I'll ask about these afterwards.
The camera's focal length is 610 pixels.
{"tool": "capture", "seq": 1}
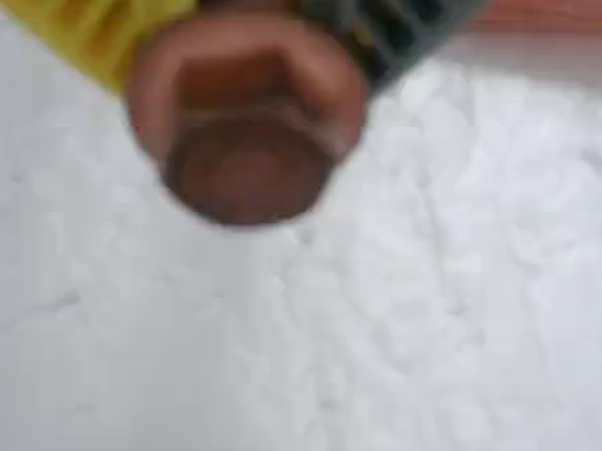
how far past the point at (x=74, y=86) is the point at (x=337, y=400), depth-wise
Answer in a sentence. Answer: Subtracting the depth of the point at (x=74, y=86) from that of the point at (x=337, y=400) gives 24 millimeters.
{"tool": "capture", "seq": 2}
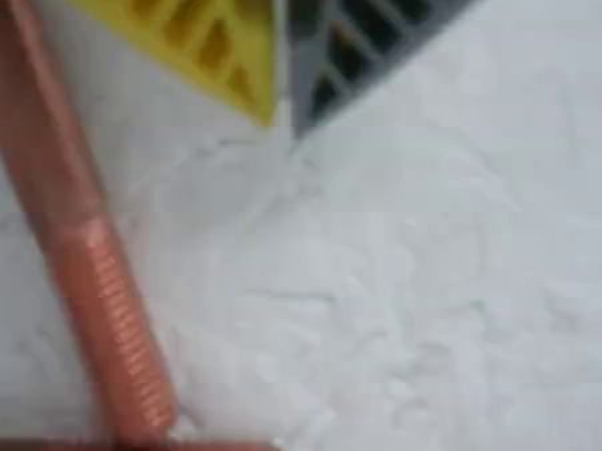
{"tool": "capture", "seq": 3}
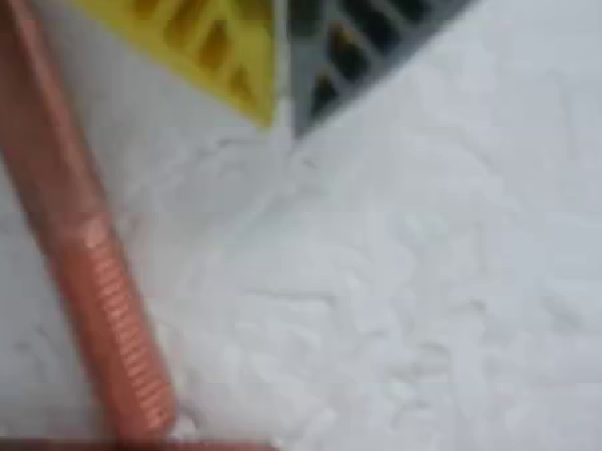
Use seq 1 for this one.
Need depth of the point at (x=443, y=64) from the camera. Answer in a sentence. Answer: The estimated depth of the point at (x=443, y=64) from the camera is 155 millimeters.
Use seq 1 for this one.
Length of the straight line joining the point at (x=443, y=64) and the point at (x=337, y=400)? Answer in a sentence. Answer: A straight line from the point at (x=443, y=64) to the point at (x=337, y=400) would be 97 millimeters long.
